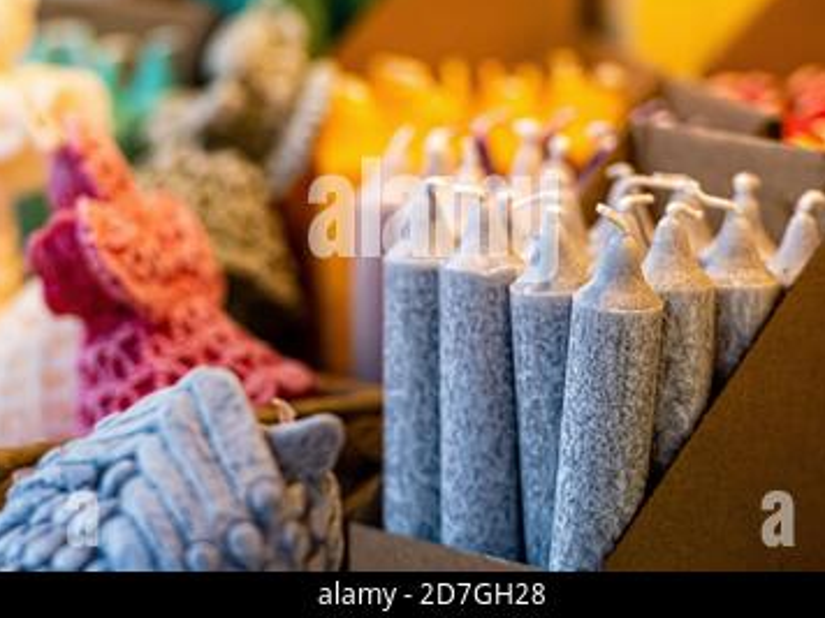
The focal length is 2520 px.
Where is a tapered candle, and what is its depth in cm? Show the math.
Position in the image: (478, 392)
Endpoints: (478, 193), (478, 549)
Size in the image = 549 - 193 = 356 px
Physical size ≈ 10.4 cm
Distance = focal length * physical size / size in the image = 2520 * 10.4 / 356 = 73.6 cm
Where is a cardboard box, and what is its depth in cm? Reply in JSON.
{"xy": [763, 399], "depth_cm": 70.5}
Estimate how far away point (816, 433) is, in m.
0.721
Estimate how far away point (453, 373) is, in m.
0.733
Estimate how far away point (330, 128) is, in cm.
102.9
